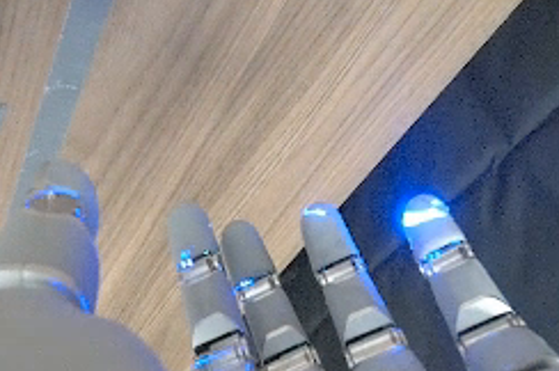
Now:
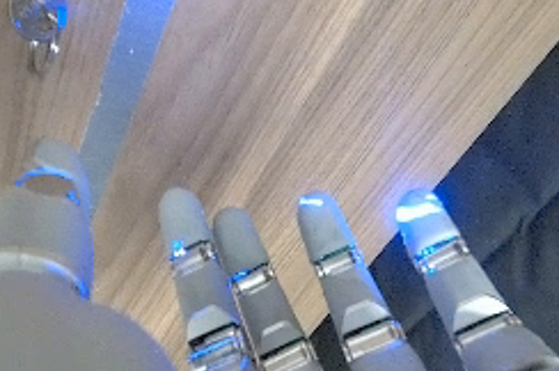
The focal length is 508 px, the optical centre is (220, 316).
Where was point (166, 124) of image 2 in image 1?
[146, 12]
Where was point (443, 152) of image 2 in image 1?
[423, 83]
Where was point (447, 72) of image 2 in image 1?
out of view
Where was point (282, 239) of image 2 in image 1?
[262, 153]
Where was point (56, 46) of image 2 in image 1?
out of view
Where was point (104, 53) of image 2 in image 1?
out of view
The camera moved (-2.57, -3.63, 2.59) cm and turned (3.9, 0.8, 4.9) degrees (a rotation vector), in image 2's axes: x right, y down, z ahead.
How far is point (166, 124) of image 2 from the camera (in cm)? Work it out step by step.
Same point in image 1: (146, 12)
Lens distortion: small, but non-square pixels can throw off triangulation
Depth by eye ≈ 23.3 cm
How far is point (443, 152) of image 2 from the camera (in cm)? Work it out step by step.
Same point in image 1: (423, 83)
Lens distortion: small, but non-square pixels can throw off triangulation
Depth by eye ≈ 35.4 cm
